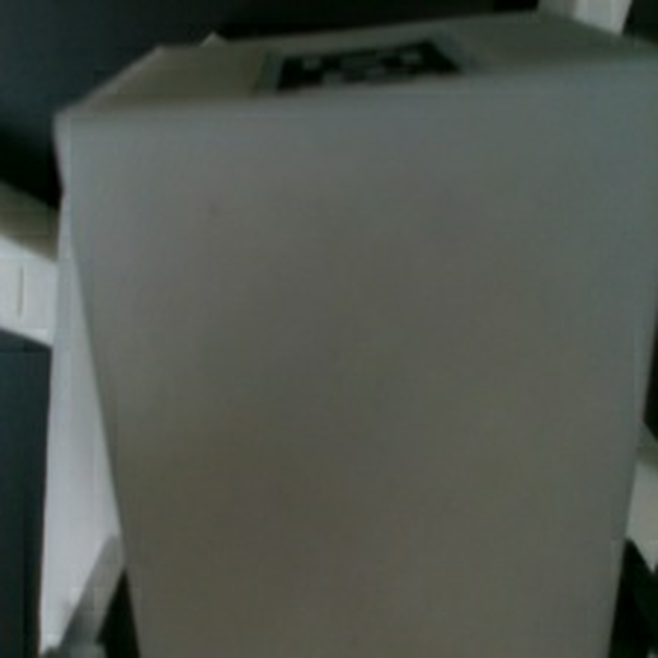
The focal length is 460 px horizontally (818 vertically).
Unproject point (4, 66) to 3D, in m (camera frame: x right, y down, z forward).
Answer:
(-0.134, -0.059, 0.188)

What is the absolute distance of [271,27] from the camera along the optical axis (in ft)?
0.628

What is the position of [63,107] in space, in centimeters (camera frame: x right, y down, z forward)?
(-11.1, -5.0, 19.1)

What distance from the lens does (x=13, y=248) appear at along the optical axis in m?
0.180

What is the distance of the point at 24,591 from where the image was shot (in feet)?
0.777

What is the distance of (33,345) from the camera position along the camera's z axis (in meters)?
0.207

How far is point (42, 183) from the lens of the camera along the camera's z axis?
19.6 cm

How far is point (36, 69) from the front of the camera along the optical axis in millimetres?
188

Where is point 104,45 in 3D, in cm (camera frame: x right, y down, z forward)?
(-9.3, -6.3, 18.8)

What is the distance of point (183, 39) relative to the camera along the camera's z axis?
7.47 inches

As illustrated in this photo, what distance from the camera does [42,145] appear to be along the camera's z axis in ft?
0.635

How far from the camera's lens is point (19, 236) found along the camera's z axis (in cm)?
18.2
